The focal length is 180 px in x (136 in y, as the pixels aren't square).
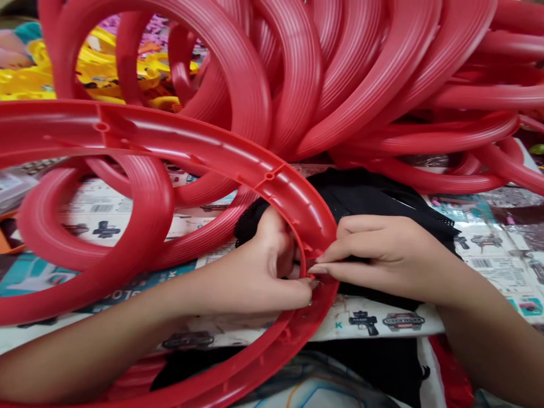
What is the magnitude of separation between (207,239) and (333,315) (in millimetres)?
187

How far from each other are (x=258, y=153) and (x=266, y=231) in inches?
3.05

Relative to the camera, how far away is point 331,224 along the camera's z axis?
15.1 cm

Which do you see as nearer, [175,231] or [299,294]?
[299,294]

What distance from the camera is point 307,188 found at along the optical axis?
0.148 metres

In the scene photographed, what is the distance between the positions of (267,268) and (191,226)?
18.0cm

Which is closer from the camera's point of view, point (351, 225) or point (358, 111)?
point (351, 225)

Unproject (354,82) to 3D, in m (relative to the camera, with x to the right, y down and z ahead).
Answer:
(0.082, -0.162, 0.171)

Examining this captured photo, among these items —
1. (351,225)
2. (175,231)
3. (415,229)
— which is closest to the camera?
(415,229)

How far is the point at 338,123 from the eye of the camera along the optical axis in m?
0.176

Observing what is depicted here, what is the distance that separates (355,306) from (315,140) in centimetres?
25.5

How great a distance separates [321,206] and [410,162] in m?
0.272

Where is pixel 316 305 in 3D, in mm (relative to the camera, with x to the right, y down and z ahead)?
(40, 121, 159)

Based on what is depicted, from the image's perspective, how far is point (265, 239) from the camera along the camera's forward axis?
0.468 ft

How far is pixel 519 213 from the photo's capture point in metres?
0.214

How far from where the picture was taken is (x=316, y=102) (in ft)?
0.613

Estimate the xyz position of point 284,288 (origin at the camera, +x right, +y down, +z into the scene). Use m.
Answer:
(0.009, 0.074, 0.123)

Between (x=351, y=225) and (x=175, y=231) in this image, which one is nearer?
(x=351, y=225)

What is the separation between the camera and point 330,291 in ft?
0.524

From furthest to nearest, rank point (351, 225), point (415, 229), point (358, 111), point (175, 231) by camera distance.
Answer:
point (175, 231)
point (358, 111)
point (351, 225)
point (415, 229)

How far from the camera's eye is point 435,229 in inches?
7.80

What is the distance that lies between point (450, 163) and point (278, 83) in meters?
0.335

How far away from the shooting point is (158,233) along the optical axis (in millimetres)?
240
